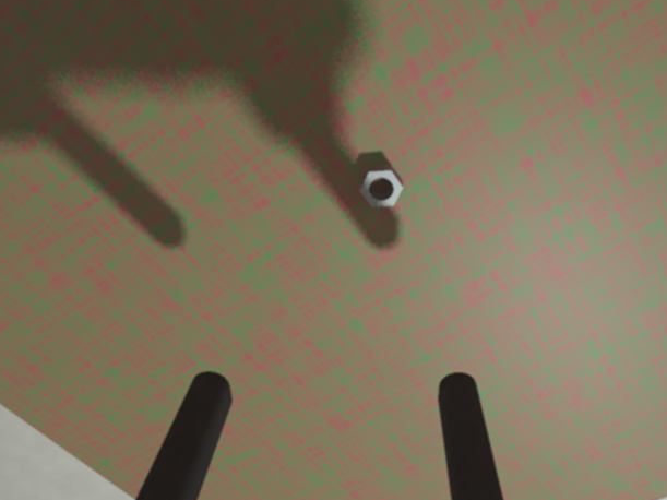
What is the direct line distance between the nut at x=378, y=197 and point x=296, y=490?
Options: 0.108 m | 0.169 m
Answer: 0.169 m
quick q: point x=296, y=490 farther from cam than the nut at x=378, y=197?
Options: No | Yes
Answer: Yes
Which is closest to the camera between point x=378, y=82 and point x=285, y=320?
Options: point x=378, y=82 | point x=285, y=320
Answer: point x=378, y=82
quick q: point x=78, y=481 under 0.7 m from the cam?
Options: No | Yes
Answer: No
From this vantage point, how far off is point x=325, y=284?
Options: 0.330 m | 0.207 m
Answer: 0.207 m
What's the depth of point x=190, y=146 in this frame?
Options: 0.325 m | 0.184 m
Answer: 0.184 m
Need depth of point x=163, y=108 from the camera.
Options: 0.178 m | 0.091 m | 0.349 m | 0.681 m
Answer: 0.178 m
